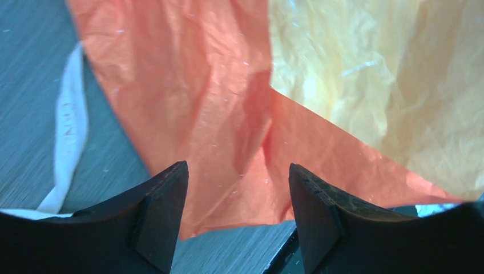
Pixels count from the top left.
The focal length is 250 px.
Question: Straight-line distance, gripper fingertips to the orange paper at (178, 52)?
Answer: 100 millimetres

